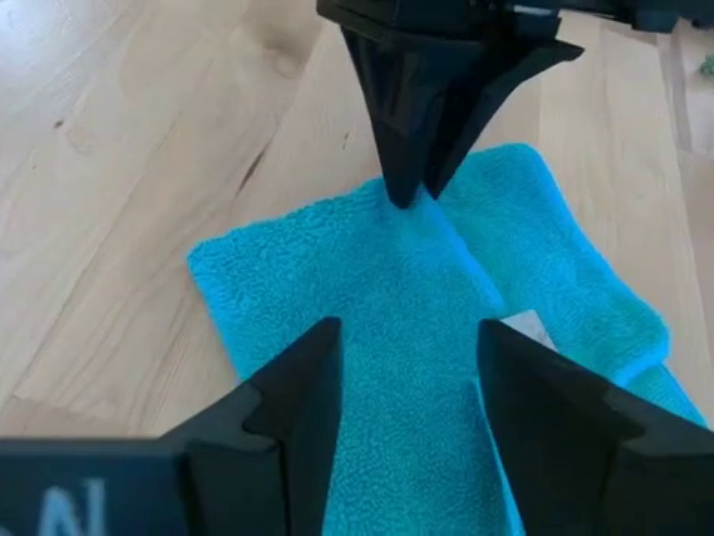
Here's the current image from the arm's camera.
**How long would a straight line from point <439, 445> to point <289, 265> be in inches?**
around 3.6 inches

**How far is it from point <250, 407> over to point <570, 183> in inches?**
around 10.1 inches

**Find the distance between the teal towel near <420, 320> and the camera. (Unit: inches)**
around 8.0 inches

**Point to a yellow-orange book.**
not in this picture

